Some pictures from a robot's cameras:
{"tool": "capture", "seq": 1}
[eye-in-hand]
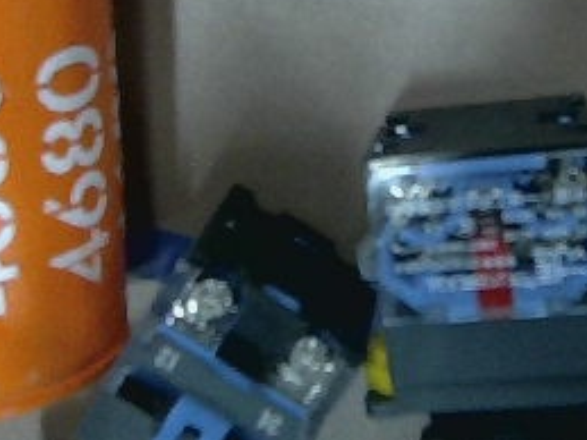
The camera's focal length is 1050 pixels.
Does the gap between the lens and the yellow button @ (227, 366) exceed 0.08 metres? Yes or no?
yes

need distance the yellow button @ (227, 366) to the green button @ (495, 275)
0.039 metres

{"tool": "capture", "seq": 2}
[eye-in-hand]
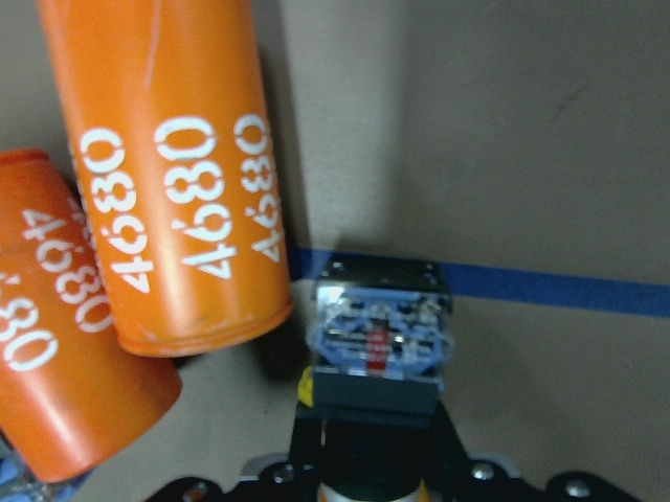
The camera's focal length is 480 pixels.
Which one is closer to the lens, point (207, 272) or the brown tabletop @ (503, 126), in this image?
point (207, 272)

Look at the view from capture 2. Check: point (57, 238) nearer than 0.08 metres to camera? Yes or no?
no

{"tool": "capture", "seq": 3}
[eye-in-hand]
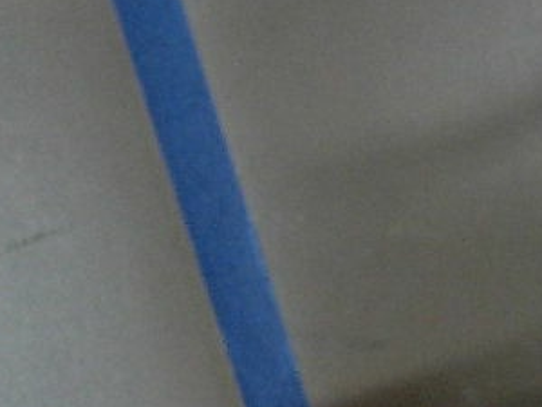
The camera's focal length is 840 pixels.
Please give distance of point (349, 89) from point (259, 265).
0.031 metres

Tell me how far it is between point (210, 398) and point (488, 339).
0.046 metres

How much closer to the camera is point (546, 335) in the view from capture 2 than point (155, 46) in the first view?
0.027 metres

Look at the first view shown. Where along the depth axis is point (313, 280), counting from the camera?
0.161 metres

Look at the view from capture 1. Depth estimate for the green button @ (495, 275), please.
0.145 metres

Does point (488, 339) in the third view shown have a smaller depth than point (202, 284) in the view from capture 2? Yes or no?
no

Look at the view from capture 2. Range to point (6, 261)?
0.113 metres

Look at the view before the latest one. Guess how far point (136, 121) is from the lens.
0.096 metres

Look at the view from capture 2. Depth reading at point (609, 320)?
0.143 metres

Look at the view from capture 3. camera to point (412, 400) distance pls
0.131 metres

